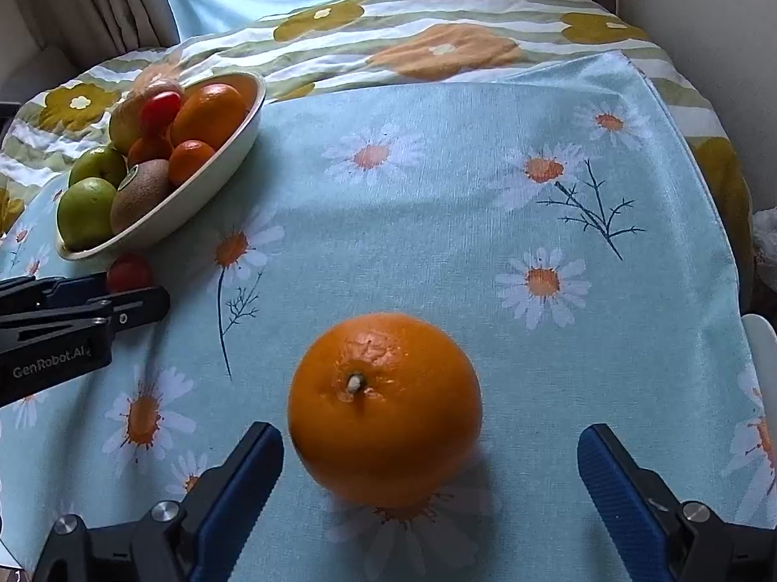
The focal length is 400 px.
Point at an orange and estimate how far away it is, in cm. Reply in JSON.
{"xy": [385, 412], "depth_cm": 9.7}
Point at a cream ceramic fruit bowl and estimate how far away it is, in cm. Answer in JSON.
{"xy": [208, 179], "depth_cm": 19.2}
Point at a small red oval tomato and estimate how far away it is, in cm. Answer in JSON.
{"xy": [162, 106], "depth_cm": 19.9}
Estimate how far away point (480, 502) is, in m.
0.126
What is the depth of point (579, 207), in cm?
18.1
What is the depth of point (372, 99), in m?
0.251
